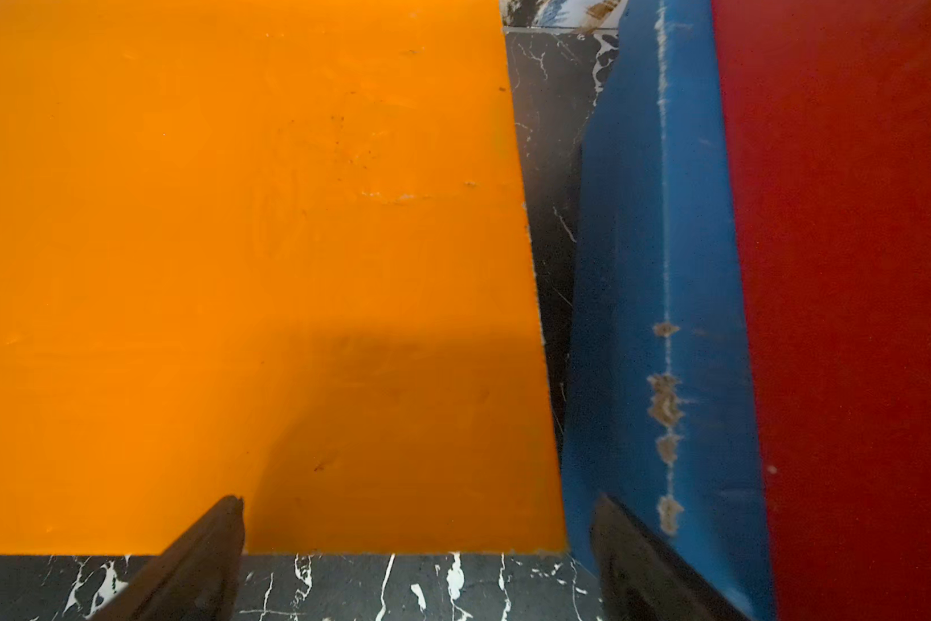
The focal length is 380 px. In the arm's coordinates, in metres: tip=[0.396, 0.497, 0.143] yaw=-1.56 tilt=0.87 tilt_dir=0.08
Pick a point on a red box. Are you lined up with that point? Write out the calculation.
Red box: pixel (864, 245)
Spot straight below the gripper: (423, 512)
Offset right in the image ≈ 0.097 m
Offset up in the image ≈ 0.051 m
Image right, in the arm's axes = (cos(yaw), sin(yaw)) = (cos(-1.56), sin(-1.56)) = (0.011, -1.000)
Image up, in the arm's axes = (-sin(yaw), cos(yaw)) = (1.000, 0.011)
Move = offset right × image right + offset up × image up = 0.097 × (0.011, -1.000) + 0.051 × (1.000, 0.011) = (0.052, -0.096) m
New position = tip + move = (0.396, 0.497) + (0.052, -0.096) = (0.448, 0.401) m
Length of the move = √(0.052² + (-0.096)²) = 0.109 m
Lined up (within 0.02 m)? 0.109 ≥ 0.02, so no
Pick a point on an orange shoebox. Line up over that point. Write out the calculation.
Orange shoebox: pixel (184, 245)
Spot straight below the gripper: (423, 512)
Offset right in the image ≈ -0.080 m
Offset up in the image ≈ 0.075 m
Image right, in the arm's axes = (cos(yaw), sin(yaw)) = (cos(-1.56), sin(-1.56)) = (0.011, -1.000)
Image up, in the arm's axes = (-sin(yaw), cos(yaw)) = (1.000, 0.011)
Move = offset right × image right + offset up × image up = -0.080 × (0.011, -1.000) + 0.075 × (1.000, 0.011) = (0.074, 0.081) m
New position = tip + move = (0.396, 0.497) + (0.074, 0.081) = (0.470, 0.578) m
Length of the move = √(0.074² + 0.081²) = 0.110 m
Already lined up (within 0.02 m)? 0.110 ≥ 0.02, so no
